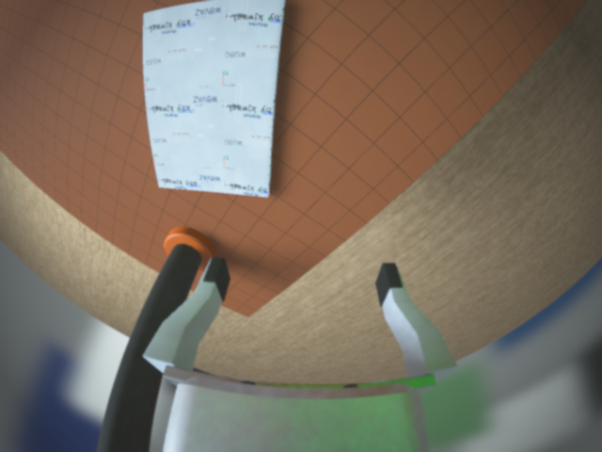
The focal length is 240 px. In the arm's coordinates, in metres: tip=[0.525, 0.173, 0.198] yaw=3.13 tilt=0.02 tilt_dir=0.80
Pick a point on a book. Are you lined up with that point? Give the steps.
Book: at (213, 93)
Going straight down, the gripper lands at: (308, 153)
Error right in the picture: about -0.104 m
Error up in the picture: about 0.076 m
Picture right, in the arm's axes = (cos(yaw), sin(yaw)) = (cos(3.13), sin(3.13)) = (-1.000, 0.012)
Picture up, in the arm's axes = (-sin(yaw), cos(yaw)) = (-0.012, -1.000)
Move = error right * picture right + error up * picture up = -0.104 * (-1.000, 0.012) + 0.076 * (-0.012, -1.000) = (0.103, -0.077) m
New position = tip + move = (0.525, 0.173) + (0.103, -0.077) = (0.628, 0.096) m
Length of the move = sqrt(0.103^2 + (-0.077)^2) = 0.129 m
Lined up (within 0.02 m)? 0.129 >= 0.02, so no
